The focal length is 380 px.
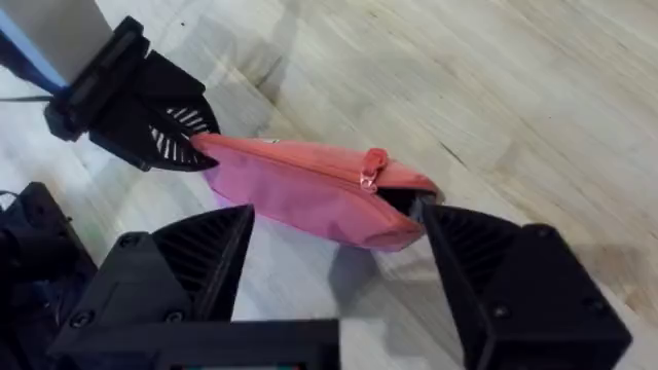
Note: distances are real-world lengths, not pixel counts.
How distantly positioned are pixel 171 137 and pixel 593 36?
1.299 ft

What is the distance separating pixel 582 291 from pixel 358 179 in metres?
0.188

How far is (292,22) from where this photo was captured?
43.2 cm

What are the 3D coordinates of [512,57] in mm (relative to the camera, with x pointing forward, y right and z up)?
(359, 171, 117)

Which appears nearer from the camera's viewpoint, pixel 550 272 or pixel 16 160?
pixel 550 272

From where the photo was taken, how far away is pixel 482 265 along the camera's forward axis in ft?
0.432

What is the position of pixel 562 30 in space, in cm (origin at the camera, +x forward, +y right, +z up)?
(35.0, 21.4, 14.0)

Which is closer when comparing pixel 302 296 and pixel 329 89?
pixel 302 296

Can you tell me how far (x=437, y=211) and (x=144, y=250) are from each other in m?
0.118

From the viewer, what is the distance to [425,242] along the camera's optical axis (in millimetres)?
353

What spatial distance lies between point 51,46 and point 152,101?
3.28 inches

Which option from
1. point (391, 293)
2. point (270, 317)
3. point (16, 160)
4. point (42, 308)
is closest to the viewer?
point (391, 293)

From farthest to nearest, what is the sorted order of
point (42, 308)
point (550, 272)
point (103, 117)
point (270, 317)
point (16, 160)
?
point (16, 160)
point (42, 308)
point (270, 317)
point (103, 117)
point (550, 272)

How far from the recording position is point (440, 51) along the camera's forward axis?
0.379m

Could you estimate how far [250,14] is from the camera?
44.9cm

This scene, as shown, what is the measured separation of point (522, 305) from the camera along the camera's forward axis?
0.108 m

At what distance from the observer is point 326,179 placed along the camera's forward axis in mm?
296

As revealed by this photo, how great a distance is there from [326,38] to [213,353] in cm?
38.1

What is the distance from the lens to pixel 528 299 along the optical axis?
0.110m

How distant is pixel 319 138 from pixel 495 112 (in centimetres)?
17.5

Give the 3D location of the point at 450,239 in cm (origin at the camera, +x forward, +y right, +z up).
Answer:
(14.7, 4.6, -2.4)

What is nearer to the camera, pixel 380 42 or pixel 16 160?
pixel 380 42

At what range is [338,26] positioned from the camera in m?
0.415
